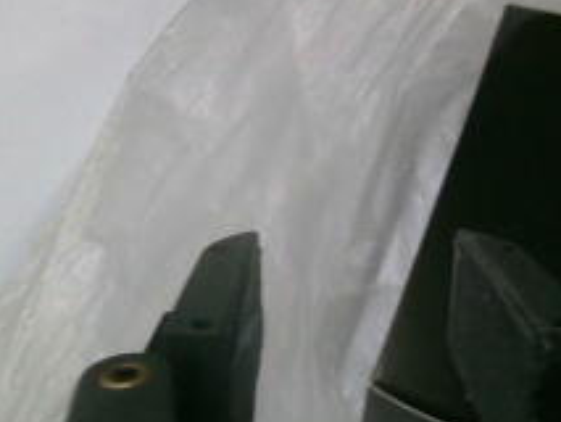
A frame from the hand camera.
If you measured straight from the spot at (x=559, y=328) to the spot at (x=161, y=114) with a ruler, what would you get? I need it in inches.
9.4 in
From the viewpoint of this shot, is the spot at (x=90, y=178) under 20 in away?
Yep
Can you estimate how far the spot at (x=164, y=214) is from the spot at (x=472, y=185)? I need it in inches.
5.1 in
Which is nearest the camera out of the spot at (x=472, y=185) and the spot at (x=1, y=207)?
The spot at (x=472, y=185)
